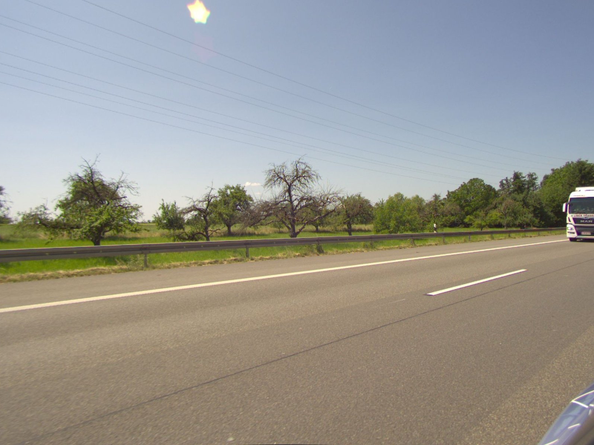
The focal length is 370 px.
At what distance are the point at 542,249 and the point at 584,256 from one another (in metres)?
3.42

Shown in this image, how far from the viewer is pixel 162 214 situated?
51745 millimetres

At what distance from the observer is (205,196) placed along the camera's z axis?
32.8 metres

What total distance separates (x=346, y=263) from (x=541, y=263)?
21.4 feet

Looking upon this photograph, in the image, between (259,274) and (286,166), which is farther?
(286,166)

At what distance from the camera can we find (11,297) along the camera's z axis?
23.0ft

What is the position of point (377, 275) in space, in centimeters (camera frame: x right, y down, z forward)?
(211, 134, 980)

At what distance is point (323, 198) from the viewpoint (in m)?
36.4

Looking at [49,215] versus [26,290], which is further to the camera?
[49,215]

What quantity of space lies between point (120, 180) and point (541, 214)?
84290 millimetres

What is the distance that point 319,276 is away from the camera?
9617 millimetres

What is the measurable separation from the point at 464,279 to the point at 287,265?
5.27 metres

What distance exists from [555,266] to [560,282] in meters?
3.54

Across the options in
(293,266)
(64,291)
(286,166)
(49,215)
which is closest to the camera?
(64,291)

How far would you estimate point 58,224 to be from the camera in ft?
84.7

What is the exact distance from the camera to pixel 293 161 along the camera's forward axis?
37713 mm

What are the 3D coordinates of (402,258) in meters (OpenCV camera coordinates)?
(4.05, 1.32, 14.27)

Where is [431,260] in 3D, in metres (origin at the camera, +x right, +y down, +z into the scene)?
(4.85, 1.32, 13.47)

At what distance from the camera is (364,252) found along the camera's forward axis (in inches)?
661

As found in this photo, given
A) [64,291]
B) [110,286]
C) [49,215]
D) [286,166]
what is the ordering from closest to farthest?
[64,291], [110,286], [49,215], [286,166]

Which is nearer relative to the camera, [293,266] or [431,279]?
[431,279]

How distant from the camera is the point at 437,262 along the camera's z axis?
42.1 ft

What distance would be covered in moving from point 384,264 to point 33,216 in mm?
24198
